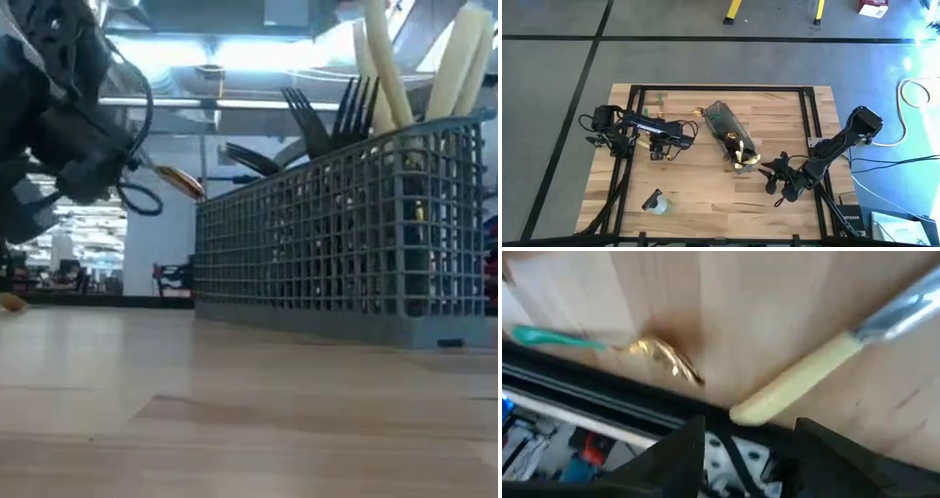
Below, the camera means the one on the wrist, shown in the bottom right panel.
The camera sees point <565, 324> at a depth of 20.6 centimeters.
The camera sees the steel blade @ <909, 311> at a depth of 11.1 centimeters.
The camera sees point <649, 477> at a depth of 6.0 centimeters.
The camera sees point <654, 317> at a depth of 16.8 centimeters.
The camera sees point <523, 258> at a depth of 16.5 centimeters.
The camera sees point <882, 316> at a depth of 11.8 centimeters.
